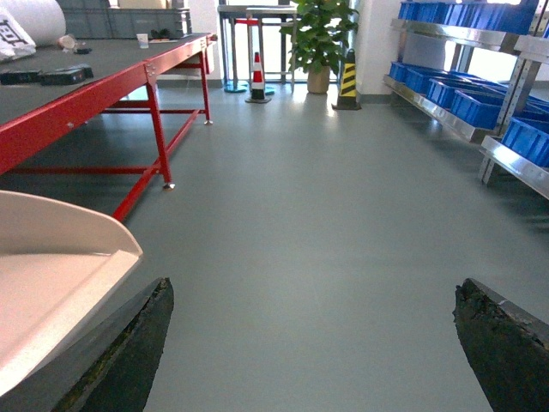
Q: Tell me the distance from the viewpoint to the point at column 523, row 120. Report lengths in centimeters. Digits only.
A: 195.2
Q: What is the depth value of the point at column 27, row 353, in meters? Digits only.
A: 0.194
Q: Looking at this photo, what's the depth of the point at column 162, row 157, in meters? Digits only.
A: 2.201
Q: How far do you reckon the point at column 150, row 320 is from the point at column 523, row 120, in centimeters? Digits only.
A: 241.7
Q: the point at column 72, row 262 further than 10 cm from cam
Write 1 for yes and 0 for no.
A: 1
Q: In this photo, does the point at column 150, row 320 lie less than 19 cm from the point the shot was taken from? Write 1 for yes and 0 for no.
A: 1
